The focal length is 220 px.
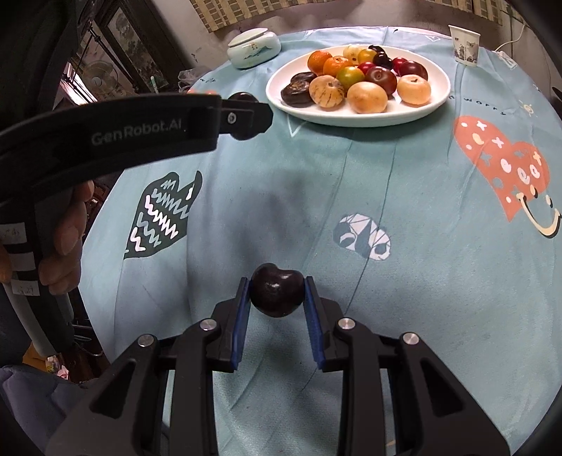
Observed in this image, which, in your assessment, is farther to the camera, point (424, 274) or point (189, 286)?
point (189, 286)

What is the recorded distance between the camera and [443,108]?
176 mm

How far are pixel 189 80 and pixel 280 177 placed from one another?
1121 mm

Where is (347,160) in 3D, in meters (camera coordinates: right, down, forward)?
(0.066, -0.067, 0.192)

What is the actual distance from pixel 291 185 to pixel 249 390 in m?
0.182

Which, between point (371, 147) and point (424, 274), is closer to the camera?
point (424, 274)

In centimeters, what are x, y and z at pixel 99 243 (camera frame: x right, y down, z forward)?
(-33.6, 2.6, 30.1)

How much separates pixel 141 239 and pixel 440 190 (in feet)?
1.113

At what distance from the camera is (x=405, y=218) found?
0.492ft

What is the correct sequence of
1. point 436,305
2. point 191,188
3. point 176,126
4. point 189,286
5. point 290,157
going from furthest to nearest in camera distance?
point 191,188, point 290,157, point 189,286, point 436,305, point 176,126

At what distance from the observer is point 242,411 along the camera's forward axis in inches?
4.69

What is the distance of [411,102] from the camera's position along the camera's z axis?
0.181 m

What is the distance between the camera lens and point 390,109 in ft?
0.641

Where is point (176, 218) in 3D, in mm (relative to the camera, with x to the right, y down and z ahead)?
(-124, -14, 241)

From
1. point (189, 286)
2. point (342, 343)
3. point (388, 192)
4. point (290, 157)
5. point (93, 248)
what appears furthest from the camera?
point (93, 248)

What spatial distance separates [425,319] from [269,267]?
113 millimetres

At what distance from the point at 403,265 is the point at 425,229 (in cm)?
3.5

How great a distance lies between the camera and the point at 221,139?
283 millimetres

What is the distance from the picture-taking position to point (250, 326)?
153 mm

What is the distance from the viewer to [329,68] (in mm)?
228

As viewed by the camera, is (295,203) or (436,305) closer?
(436,305)

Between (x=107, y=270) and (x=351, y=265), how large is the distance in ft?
1.106

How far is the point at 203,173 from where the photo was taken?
0.256 m
